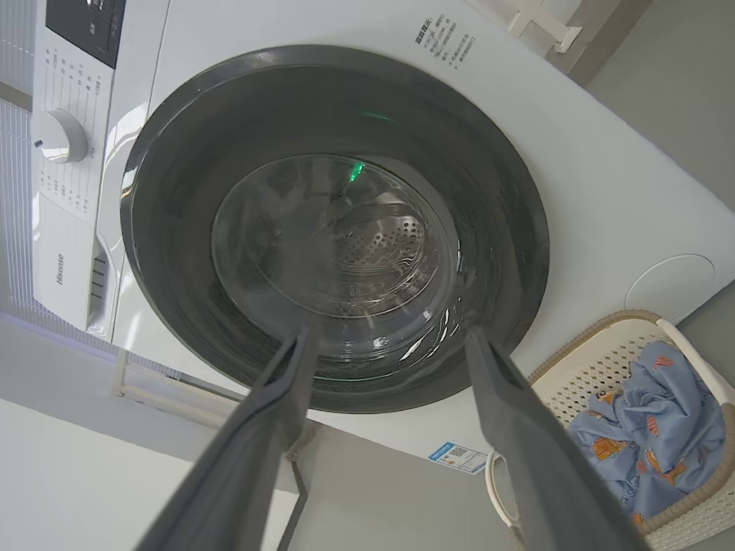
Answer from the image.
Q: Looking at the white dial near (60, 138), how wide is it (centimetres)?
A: about 4.8 centimetres
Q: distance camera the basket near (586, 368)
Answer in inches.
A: about 19.4 inches
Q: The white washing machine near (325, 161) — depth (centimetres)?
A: about 39.0 centimetres
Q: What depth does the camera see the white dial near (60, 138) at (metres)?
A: about 0.365 metres
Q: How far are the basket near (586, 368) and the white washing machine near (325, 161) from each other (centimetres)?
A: about 42.2 centimetres
